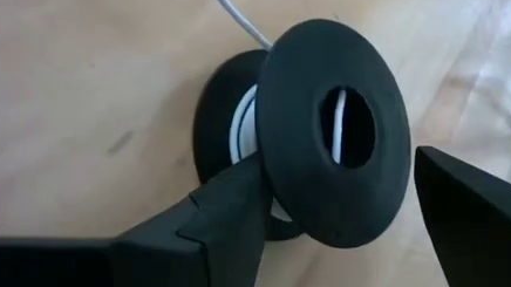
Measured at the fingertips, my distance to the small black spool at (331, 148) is 7 mm.
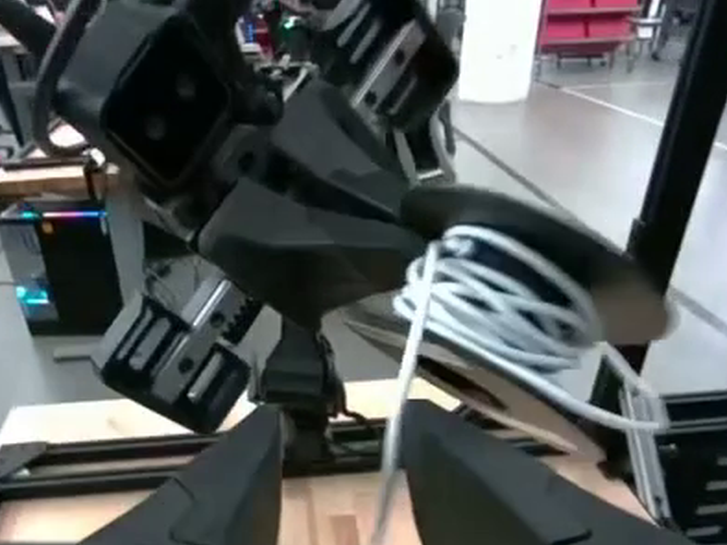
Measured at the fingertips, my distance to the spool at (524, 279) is 54 mm.
